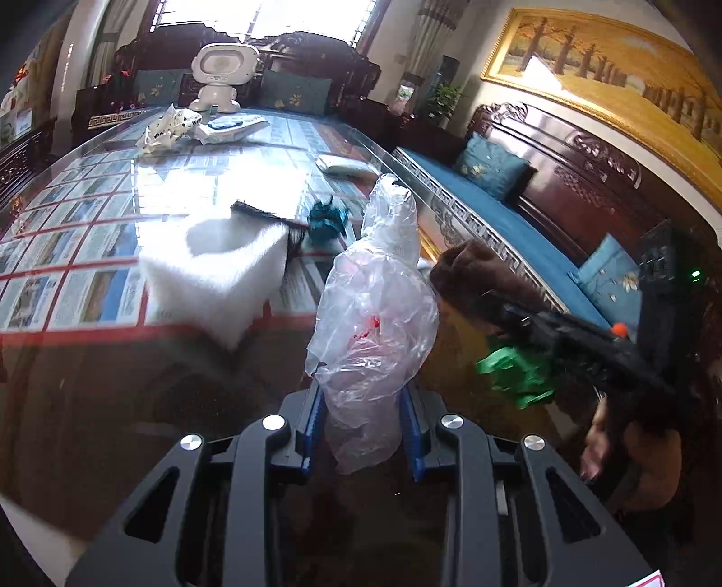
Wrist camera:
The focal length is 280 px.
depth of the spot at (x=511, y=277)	0.18 metres.
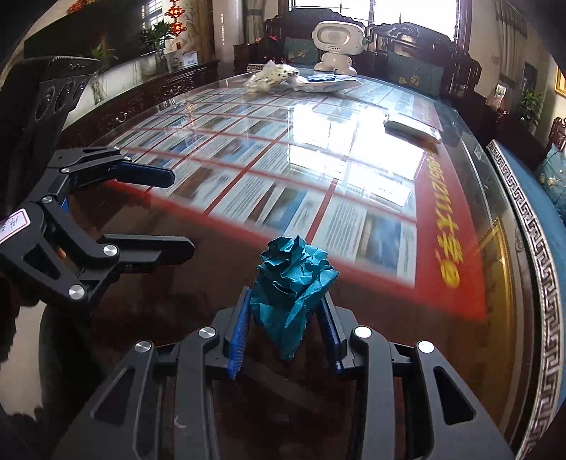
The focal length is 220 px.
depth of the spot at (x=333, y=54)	0.74 metres.
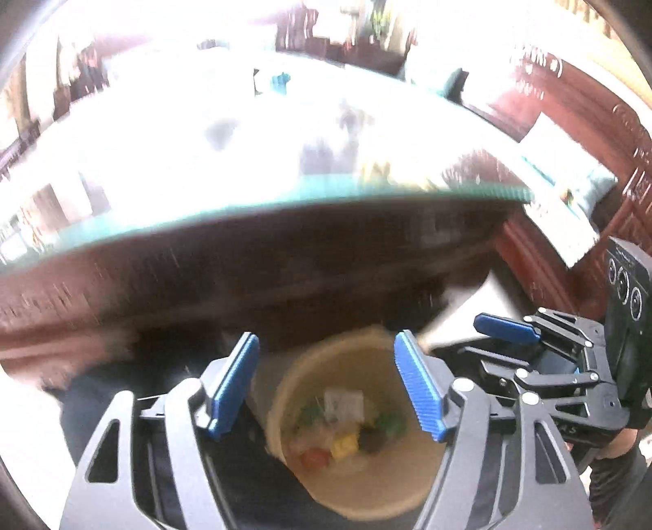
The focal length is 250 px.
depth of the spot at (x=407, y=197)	0.18 metres.
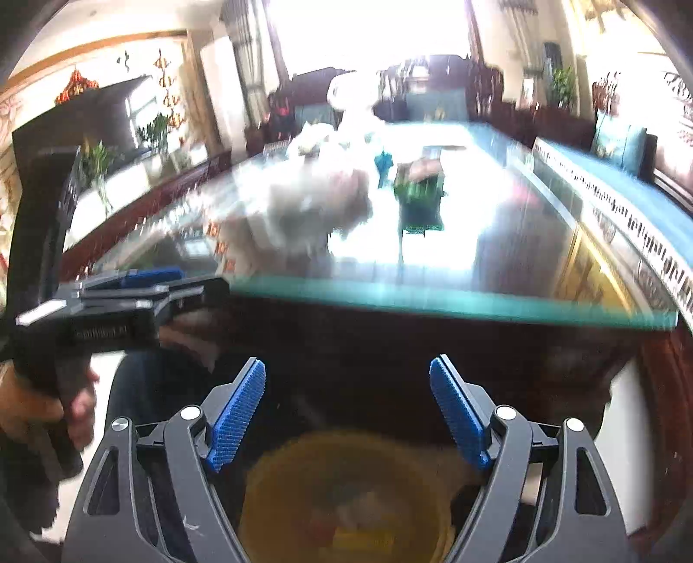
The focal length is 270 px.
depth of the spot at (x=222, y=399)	0.08 metres.
